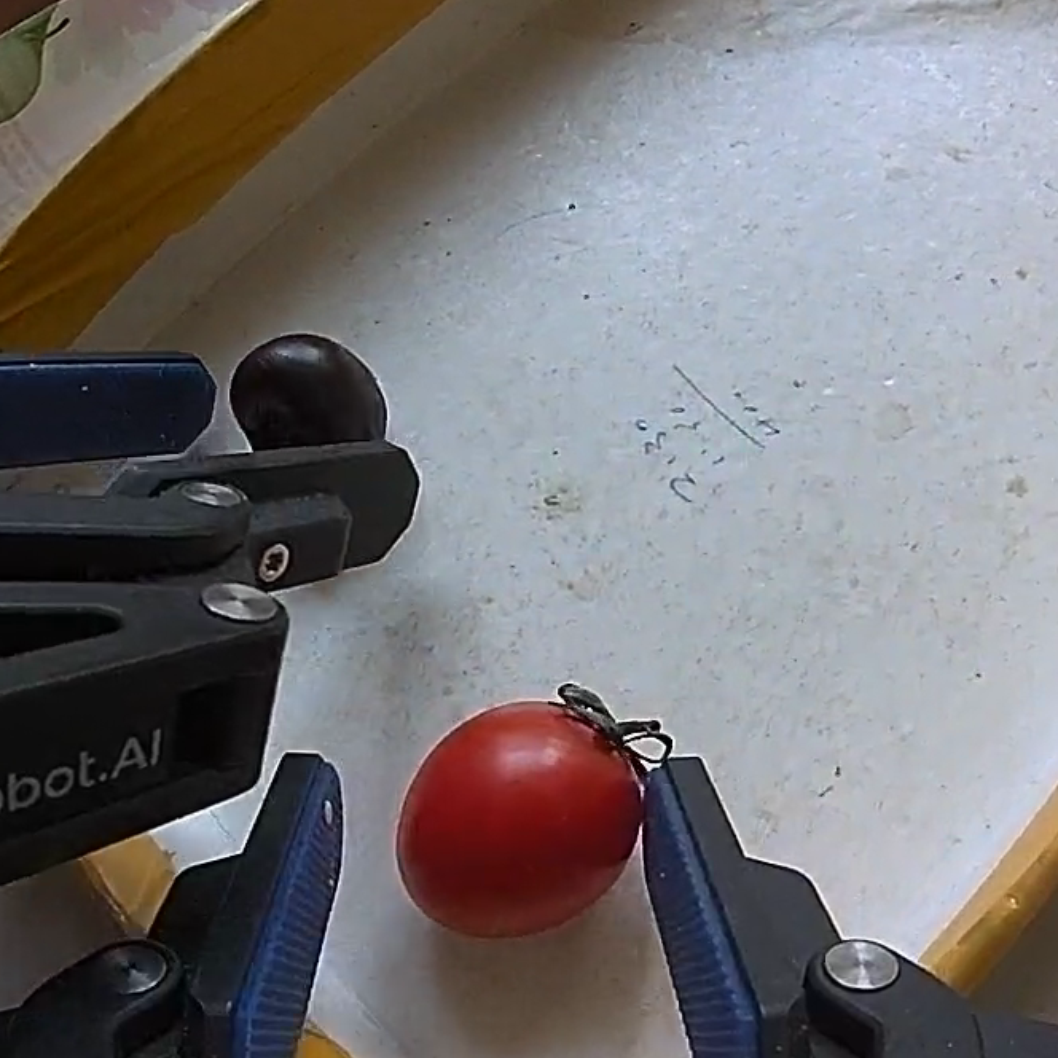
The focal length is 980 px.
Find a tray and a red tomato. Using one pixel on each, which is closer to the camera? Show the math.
Tray: pixel (843, 198), depth ~ 17.3 cm
Red tomato: pixel (525, 810), depth ~ 11.4 cm
Compare the depths: 11.4 < 17.3
Answer: red tomato
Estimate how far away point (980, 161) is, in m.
0.169
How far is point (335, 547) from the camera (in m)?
0.128
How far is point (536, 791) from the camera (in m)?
0.115
